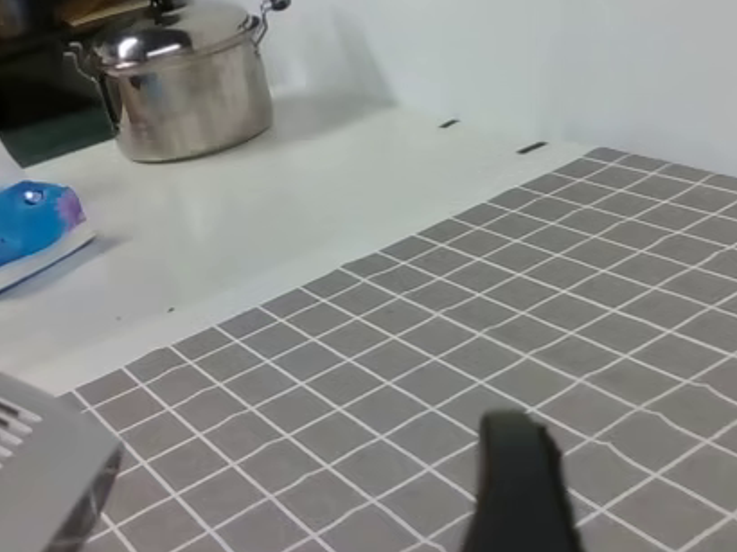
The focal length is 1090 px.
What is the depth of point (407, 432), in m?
0.669
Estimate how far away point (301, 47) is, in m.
1.569
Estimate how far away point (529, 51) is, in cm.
112.6
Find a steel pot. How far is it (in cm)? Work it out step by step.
Location: (180, 81)
Edge pixels: (175, 12), (220, 148)
Span in the image = √((220 - 175)² + (148 - 12)²) = 143 px
Actual span ≈ 19.2 cm
Distance from the camera = focal length × actual span / span in the image = 1090 × 19.2 / 143 = 146.3 cm
